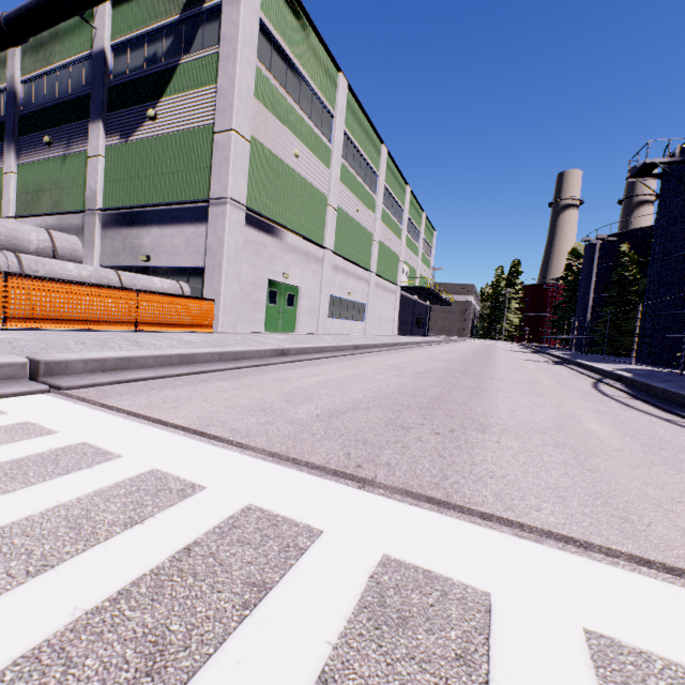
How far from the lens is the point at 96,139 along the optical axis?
1603cm

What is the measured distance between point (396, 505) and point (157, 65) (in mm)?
19730

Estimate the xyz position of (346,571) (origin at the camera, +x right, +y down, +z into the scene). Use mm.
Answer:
(14, 878, 1315)

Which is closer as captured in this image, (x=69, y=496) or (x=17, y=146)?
(x=69, y=496)

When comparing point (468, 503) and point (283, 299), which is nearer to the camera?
point (468, 503)

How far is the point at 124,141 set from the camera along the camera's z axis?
15.5 metres

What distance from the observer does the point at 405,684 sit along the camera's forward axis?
3.01 ft

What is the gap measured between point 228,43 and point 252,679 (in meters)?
17.3

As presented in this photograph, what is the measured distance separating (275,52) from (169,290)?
11.4 metres

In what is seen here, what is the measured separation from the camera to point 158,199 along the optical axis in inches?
578

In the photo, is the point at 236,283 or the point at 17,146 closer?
the point at 236,283

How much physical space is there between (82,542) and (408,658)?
4.16 ft

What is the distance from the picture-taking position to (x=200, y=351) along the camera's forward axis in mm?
5590

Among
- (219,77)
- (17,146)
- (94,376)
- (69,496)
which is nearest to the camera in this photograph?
(69,496)

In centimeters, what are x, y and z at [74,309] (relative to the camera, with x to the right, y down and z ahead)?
(-680, -83, 869)

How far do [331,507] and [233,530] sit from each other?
19.3 inches

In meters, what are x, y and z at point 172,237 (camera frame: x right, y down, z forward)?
(-7.11, -4.42, 14.36)

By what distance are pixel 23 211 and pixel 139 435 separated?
24766 mm

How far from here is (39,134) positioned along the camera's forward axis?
60.4ft

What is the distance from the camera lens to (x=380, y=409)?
393 cm

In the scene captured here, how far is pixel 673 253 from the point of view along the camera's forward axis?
1862cm

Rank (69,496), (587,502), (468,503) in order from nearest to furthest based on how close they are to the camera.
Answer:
(69,496)
(468,503)
(587,502)

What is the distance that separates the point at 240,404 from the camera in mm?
3613
